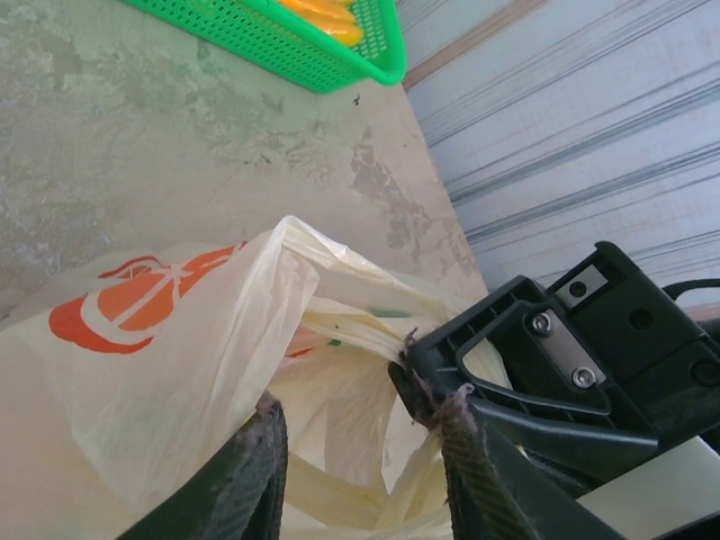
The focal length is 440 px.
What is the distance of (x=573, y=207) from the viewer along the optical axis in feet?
2.26

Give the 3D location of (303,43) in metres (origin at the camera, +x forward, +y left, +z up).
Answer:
(0.417, 0.050, 0.214)

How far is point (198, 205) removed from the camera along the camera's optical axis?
367 mm

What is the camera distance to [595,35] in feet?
1.98

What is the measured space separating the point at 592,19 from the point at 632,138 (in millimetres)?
174

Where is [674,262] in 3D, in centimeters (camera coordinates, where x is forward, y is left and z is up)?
(63.6, -46.8, 0.6)

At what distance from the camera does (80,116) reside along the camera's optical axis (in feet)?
1.03

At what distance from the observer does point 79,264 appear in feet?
0.94

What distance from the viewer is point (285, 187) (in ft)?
1.47

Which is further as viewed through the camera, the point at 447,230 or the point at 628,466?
the point at 447,230

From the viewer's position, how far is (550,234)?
2.360 feet

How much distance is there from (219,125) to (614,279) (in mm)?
362

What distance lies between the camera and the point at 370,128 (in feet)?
1.98

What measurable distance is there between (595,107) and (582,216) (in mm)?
162

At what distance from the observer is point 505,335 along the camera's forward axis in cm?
14.7

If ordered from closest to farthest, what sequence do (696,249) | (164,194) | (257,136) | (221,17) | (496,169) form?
1. (164,194)
2. (221,17)
3. (257,136)
4. (696,249)
5. (496,169)

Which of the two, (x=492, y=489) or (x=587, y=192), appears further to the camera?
(x=587, y=192)

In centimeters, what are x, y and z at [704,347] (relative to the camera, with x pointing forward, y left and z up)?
(12.7, -10.3, -2.3)

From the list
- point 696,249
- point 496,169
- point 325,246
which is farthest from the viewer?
point 496,169

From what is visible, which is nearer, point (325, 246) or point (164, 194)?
point (325, 246)

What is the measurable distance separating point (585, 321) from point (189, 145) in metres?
0.34

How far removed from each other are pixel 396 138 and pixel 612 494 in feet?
1.89

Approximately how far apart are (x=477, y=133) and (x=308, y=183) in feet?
1.26
